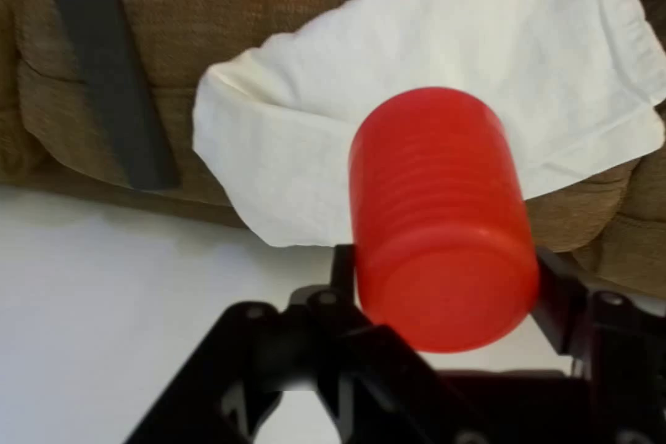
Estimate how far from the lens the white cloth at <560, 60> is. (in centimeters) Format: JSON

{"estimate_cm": 33.0}

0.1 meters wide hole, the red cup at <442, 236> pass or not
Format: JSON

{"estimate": true}

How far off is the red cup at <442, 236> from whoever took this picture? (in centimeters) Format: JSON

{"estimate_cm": 13.0}

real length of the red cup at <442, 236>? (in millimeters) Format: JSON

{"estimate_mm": 98}

